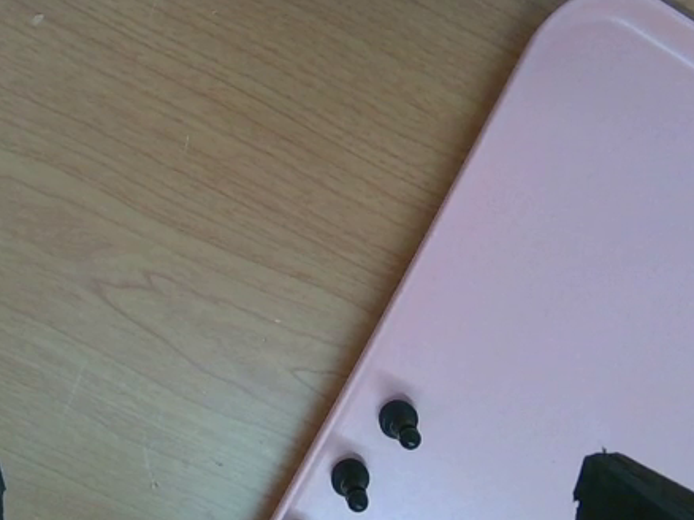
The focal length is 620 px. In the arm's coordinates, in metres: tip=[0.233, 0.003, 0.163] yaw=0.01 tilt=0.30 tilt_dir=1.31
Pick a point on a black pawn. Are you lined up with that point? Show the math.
Black pawn: at (349, 479)
Spot straight below the gripper: (258, 302)
Offset right in the picture: about 0.036 m
Offset up in the picture: about -0.071 m
Picture right, in the arm's axes = (cos(yaw), sin(yaw)) = (cos(0.01), sin(0.01)) = (1.000, 0.010)
Picture up, in the arm's axes = (-sin(yaw), cos(yaw)) = (-0.010, 1.000)
Move = offset right * picture right + offset up * picture up = 0.036 * (1.000, 0.010) + (-0.071) * (-0.010, 1.000) = (0.037, -0.071) m
Target = tip + move = (0.233, 0.003) + (0.037, -0.071) = (0.270, -0.068) m
Length of the move = sqrt(0.037^2 + (-0.071)^2) = 0.080 m
Lined up (within 0.02 m)? 0.080 >= 0.02, so no
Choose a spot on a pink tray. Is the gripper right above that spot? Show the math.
Pink tray: at (596, 298)
Spot straight below the gripper: (258, 302)
Offset right in the picture: about 0.138 m
Offset up in the picture: about 0.000 m
Picture right, in the arm's axes = (cos(yaw), sin(yaw)) = (cos(0.01), sin(0.01)) = (1.000, 0.010)
Picture up, in the arm's axes = (-sin(yaw), cos(yaw)) = (-0.010, 1.000)
Move = offset right * picture right + offset up * picture up = 0.138 * (1.000, 0.010) + 0.000 * (-0.010, 1.000) = (0.138, 0.001) m
Target = tip + move = (0.233, 0.003) + (0.138, 0.001) = (0.371, 0.004) m
Length of the move = sqrt(0.138^2 + 0.001^2) = 0.138 m
Lined up (within 0.02 m)? 0.138 >= 0.02, so no
